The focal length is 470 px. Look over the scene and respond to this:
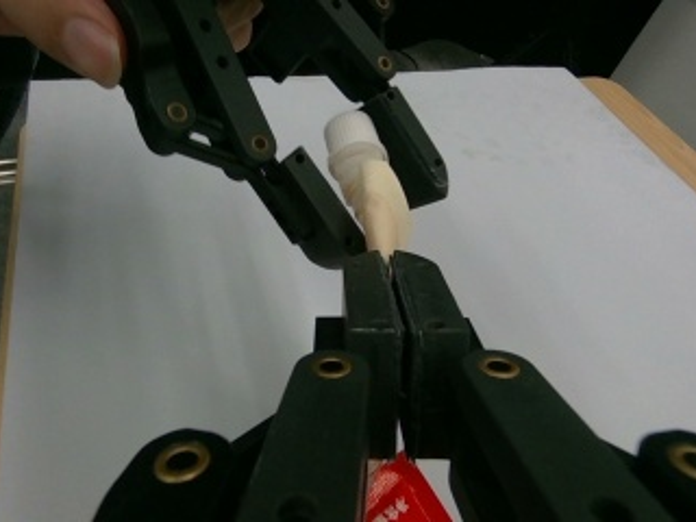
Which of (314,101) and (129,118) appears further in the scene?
(314,101)

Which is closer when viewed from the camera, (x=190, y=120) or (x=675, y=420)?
(x=190, y=120)

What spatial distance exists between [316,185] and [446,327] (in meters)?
0.070

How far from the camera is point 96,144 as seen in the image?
1.074 feet

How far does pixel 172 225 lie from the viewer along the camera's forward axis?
0.960ft

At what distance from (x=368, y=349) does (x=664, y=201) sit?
402 millimetres

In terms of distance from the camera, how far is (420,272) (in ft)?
0.308

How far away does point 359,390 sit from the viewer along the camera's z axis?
0.065m

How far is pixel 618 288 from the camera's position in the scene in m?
0.314

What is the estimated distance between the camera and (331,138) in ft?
0.447

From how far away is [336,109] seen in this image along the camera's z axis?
1.296ft

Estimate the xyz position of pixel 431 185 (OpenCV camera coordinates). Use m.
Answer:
(0.028, -0.025, 0.159)

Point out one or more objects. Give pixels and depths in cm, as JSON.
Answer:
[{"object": "cap", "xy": [353, 135], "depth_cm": 12.8}]

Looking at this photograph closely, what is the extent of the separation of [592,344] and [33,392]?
0.983 ft

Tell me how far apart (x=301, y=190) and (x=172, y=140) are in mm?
36

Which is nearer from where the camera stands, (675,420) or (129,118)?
(675,420)

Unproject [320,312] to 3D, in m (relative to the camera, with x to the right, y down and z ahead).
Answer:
(-0.015, 0.029, 0.269)

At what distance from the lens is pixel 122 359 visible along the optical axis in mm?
234
